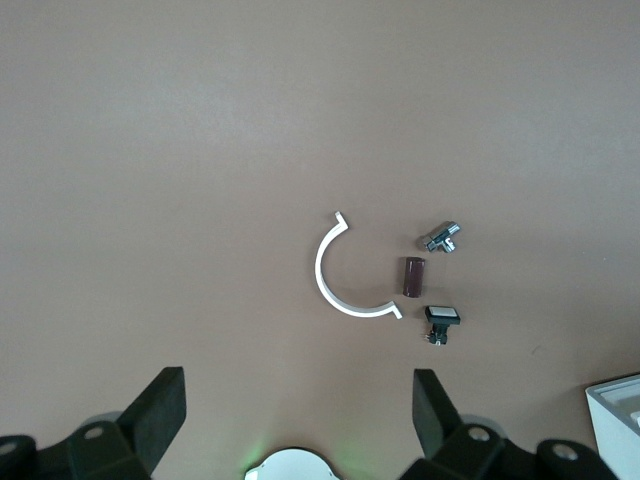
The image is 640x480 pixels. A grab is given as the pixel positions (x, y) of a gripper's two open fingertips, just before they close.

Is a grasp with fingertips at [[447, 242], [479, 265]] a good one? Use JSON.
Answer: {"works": false, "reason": "finger_hits_object"}

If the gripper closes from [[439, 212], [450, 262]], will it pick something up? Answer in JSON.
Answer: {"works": true}

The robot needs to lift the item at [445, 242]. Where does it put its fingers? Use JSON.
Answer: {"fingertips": [[434, 225], [452, 254]]}

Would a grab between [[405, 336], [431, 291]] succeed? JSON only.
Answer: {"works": false, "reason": "slips"}

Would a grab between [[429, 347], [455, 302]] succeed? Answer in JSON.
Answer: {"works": true}

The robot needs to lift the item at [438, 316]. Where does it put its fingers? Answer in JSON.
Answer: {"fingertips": [[416, 320], [463, 318]]}

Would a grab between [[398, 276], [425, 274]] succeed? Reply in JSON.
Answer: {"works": true}

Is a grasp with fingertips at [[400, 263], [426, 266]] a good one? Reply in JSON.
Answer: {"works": true}

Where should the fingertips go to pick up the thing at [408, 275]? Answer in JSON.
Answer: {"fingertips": [[397, 274], [426, 277]]}

